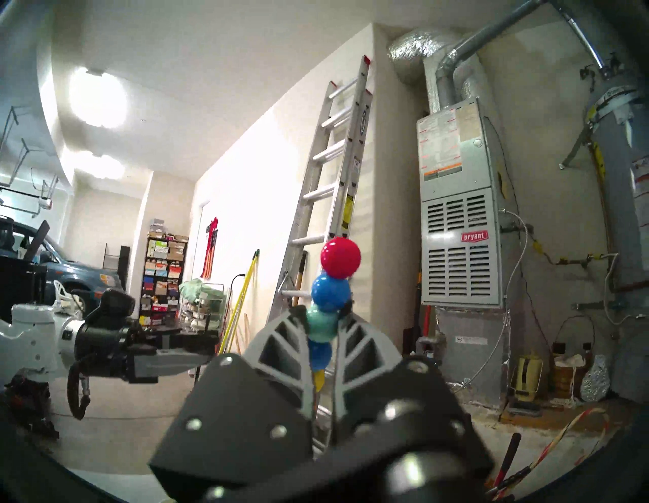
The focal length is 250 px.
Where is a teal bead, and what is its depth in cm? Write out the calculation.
Location: (323, 323)
Endpoints: (322, 311), (322, 342)
Span in the image = 342 - 311 = 31 px
True span ≈ 1.4 cm
Depth = focal length × true span / span in the image = 250 × 1.4 / 31 = 11.3 cm
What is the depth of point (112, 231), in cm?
523.7
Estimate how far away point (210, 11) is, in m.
1.64
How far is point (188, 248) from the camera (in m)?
4.75
